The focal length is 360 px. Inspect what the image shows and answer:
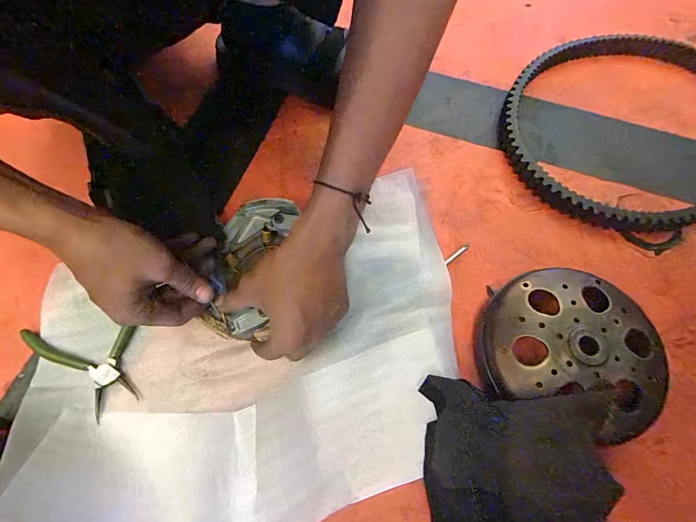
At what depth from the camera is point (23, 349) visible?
0.35 m

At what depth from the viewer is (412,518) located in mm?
302

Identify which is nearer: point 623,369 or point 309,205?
point 309,205

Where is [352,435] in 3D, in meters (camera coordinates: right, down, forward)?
(0.004, 0.153, 0.311)

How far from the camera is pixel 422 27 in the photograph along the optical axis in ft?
0.73

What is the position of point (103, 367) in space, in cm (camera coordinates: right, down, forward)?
(-23.1, 10.1, 33.6)

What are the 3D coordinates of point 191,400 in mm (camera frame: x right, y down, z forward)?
(-146, 130, 331)

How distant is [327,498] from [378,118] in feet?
0.99

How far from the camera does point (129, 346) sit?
13.67 inches

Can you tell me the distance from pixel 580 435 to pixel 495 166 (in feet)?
0.97

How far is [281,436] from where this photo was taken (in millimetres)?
316

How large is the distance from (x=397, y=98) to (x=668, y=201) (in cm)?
38.0

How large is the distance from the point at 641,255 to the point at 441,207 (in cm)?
22.2

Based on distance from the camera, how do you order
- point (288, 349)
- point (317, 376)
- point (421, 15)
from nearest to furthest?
point (421, 15), point (288, 349), point (317, 376)

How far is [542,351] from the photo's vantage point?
1.002ft

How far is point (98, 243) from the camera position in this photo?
0.818 ft

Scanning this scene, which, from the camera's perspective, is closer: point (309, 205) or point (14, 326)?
point (309, 205)

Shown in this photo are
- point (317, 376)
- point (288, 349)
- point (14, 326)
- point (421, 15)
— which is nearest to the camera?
point (421, 15)

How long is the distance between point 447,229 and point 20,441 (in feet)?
1.42

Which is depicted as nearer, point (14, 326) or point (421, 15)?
point (421, 15)

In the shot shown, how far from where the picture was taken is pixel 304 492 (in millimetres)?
292

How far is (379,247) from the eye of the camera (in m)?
0.36

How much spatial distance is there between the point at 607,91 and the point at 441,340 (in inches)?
20.31
